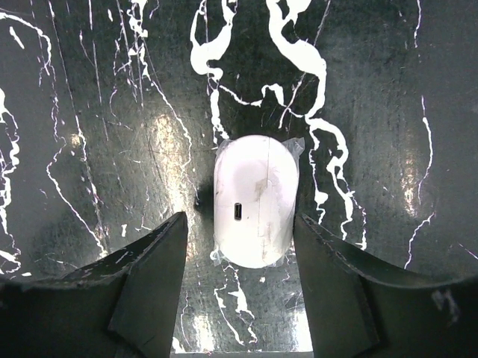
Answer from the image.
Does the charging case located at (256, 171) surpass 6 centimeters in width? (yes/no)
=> No
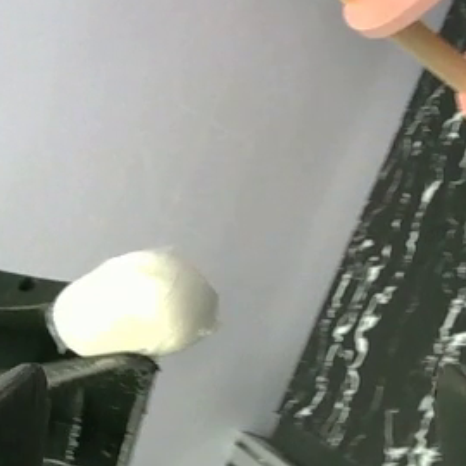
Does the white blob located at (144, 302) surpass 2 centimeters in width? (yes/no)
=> Yes
